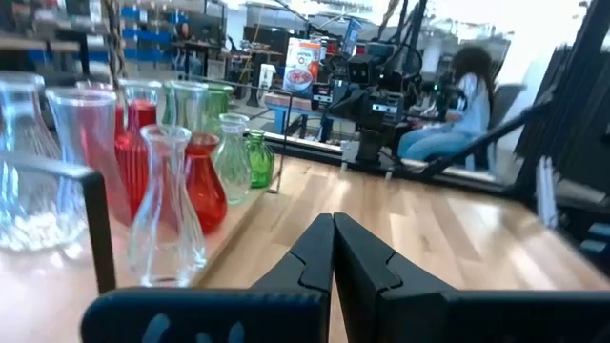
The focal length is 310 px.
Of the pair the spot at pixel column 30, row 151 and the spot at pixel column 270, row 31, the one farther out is the spot at pixel column 270, row 31.
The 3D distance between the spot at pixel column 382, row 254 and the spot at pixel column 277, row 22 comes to 4593 mm.
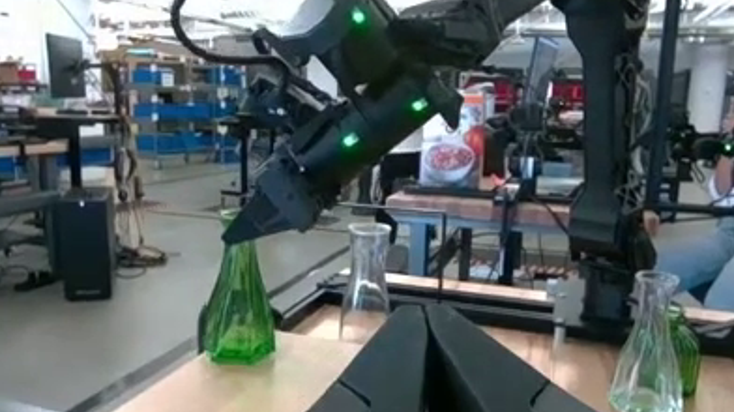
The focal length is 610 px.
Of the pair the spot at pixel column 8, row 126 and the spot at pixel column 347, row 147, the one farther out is the spot at pixel column 8, row 126.
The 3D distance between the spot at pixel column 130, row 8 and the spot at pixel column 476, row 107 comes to 4191 mm.
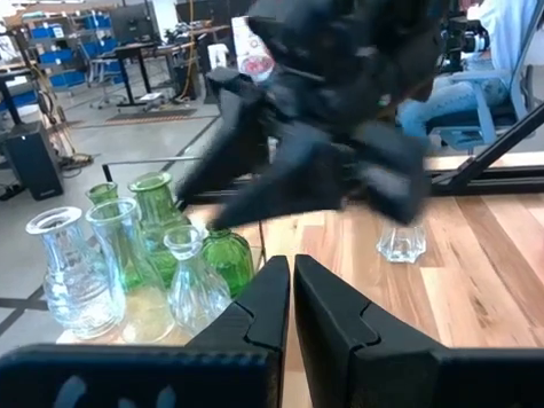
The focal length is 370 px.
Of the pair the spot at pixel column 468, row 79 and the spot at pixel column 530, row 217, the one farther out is the spot at pixel column 468, row 79.
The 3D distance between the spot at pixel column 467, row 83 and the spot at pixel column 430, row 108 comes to 216 mm.
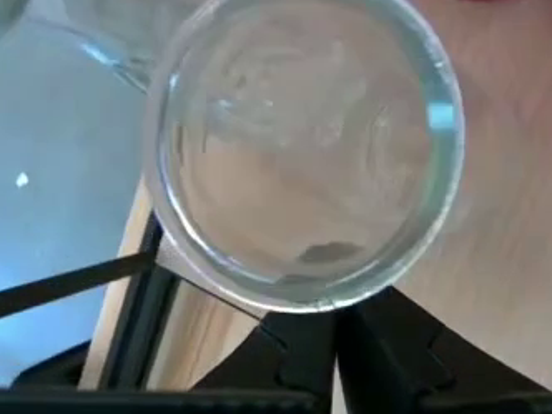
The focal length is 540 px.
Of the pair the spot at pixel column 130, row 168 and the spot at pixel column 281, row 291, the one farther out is the spot at pixel column 130, row 168.
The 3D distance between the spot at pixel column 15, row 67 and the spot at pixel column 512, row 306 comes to 1639 mm.
